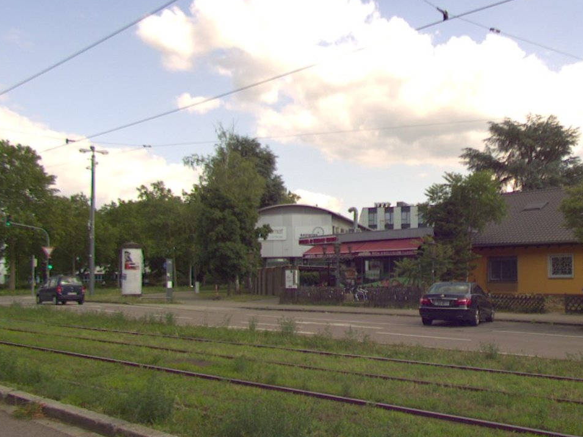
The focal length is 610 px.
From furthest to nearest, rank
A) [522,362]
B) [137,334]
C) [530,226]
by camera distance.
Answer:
[530,226] > [137,334] > [522,362]

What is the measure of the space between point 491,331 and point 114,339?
1050cm

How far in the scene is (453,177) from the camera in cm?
3334

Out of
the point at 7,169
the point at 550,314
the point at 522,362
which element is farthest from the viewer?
the point at 7,169

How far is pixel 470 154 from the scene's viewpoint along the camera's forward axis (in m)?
62.4

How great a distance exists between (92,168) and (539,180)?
37800 mm

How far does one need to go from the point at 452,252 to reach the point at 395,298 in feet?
11.6

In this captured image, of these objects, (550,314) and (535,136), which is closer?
(550,314)

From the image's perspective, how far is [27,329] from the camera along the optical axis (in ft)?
64.2

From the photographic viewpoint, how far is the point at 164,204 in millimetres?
73149

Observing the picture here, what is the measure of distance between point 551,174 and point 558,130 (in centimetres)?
432

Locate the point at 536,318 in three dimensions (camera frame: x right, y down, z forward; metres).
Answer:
(9.68, 3.80, 22.81)

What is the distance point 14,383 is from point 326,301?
25.7 meters

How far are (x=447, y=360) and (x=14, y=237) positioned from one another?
75653 millimetres

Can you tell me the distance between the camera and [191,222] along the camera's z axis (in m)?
52.2

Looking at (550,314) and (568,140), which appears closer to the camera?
(550,314)

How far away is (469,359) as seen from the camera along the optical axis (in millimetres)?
10072

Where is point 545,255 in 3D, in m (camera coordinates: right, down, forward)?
(13.95, 1.92, 31.82)

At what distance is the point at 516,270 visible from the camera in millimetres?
37856

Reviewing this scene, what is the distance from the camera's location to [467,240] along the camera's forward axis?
108 feet

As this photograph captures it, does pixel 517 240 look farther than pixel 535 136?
No

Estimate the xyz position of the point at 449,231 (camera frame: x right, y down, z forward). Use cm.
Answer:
(836, 60, 3149)

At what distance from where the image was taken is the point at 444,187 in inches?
1319
